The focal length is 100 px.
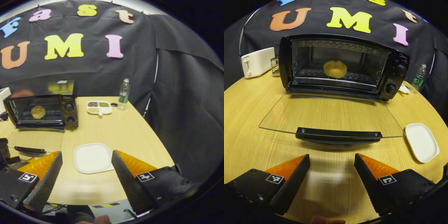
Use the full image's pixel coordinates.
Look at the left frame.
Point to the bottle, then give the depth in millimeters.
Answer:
(123, 93), 606 millimeters

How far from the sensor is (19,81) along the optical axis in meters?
0.583

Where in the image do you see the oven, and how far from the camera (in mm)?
(69,112), 389 mm

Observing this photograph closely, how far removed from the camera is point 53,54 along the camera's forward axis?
62.6 centimetres

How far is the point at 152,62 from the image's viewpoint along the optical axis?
35.41 inches

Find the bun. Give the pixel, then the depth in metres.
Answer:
[38, 112], 0.385 metres

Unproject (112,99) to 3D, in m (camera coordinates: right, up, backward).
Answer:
(0.003, 0.108, -0.775)

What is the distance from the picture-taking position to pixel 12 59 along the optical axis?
421mm

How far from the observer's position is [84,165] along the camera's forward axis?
292 millimetres

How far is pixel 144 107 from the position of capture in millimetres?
1152

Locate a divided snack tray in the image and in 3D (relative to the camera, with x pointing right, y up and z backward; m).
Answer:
[99,107], at (-0.078, 0.032, -0.623)

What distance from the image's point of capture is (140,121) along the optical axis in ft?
1.880

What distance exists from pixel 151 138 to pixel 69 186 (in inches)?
16.93

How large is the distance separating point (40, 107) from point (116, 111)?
44.3 cm

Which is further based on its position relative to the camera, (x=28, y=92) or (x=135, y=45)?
(x=135, y=45)

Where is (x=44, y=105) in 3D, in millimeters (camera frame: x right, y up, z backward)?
(-394, 47, -494)

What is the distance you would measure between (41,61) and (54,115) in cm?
64.8

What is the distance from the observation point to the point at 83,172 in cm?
26.4

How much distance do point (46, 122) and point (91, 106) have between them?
0.990 feet

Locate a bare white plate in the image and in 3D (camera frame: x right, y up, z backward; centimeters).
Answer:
(93, 157), at (-5.9, -19.3, -33.0)

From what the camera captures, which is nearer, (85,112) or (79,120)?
(79,120)

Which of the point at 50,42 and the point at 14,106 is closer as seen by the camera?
the point at 14,106
